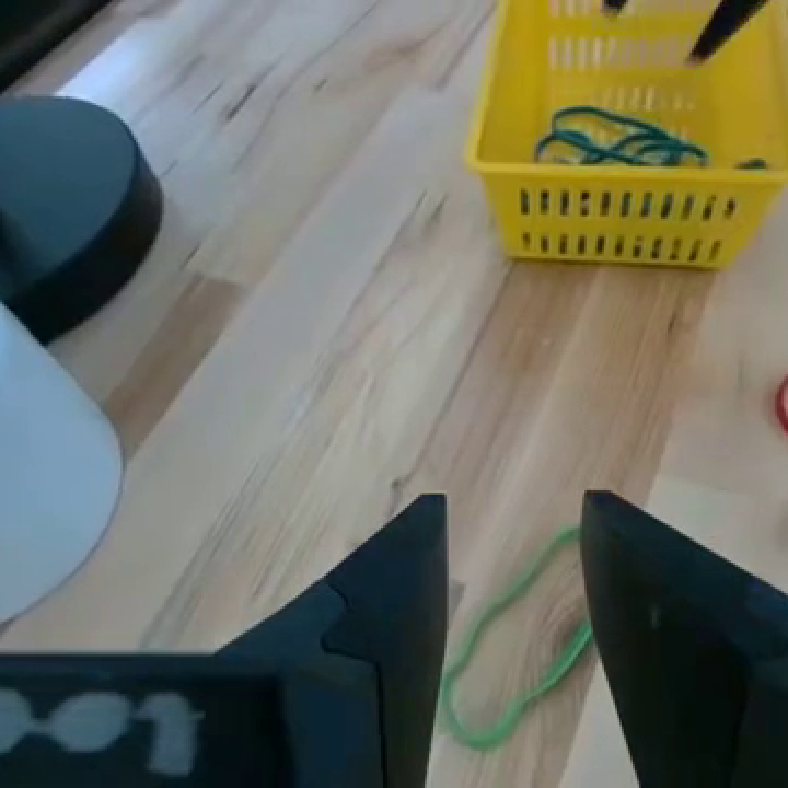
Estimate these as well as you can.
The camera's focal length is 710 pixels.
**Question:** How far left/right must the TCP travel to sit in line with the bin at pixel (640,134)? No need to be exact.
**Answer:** 7 centimeters to the right

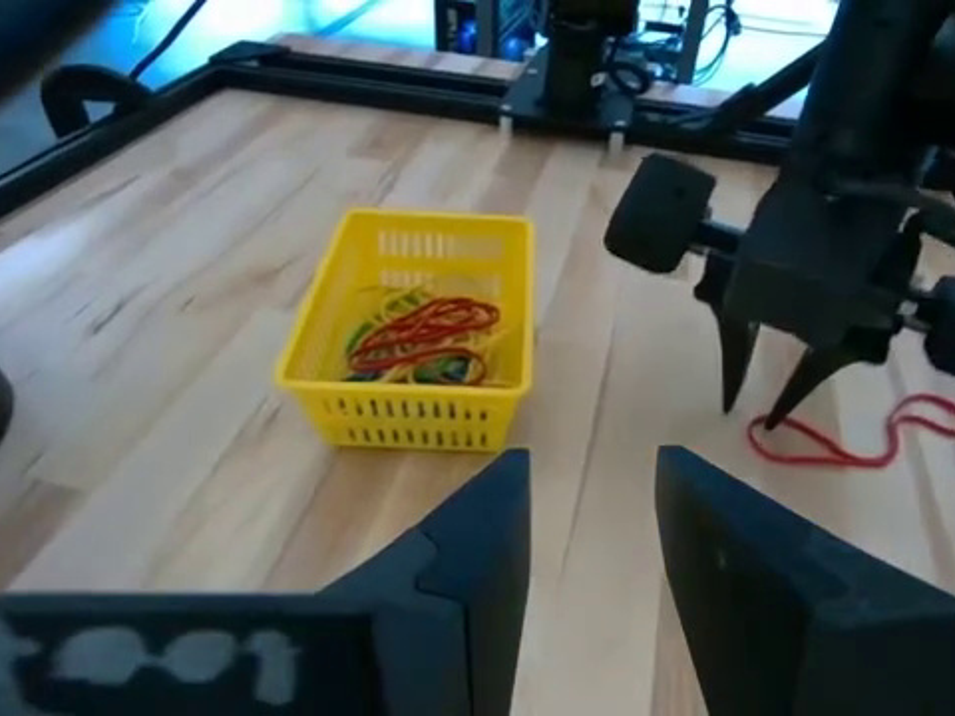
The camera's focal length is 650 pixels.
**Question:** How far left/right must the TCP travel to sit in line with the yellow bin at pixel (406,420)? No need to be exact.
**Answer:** 7 centimeters to the left

